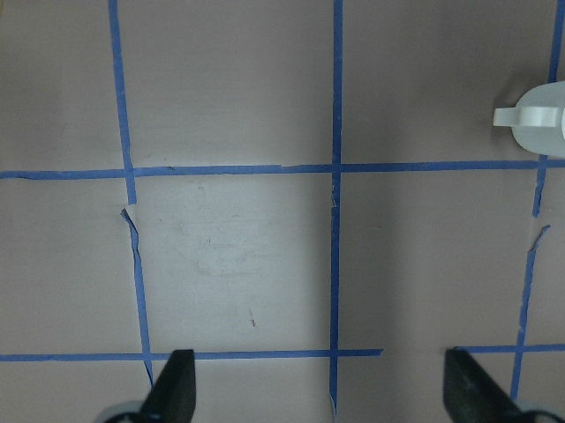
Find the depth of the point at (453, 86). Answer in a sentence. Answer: The depth of the point at (453, 86) is 46.0 centimeters.
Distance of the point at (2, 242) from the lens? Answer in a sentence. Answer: The point at (2, 242) sits 49.5 centimeters from the camera.
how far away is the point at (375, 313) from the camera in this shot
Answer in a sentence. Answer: The distance from the camera to the point at (375, 313) is 51.9 centimeters.
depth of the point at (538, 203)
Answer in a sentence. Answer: The z-distance from the camera to the point at (538, 203) is 49.0 centimeters.
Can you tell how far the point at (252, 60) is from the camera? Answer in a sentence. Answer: The camera sees the point at (252, 60) at a depth of 45.2 centimeters.
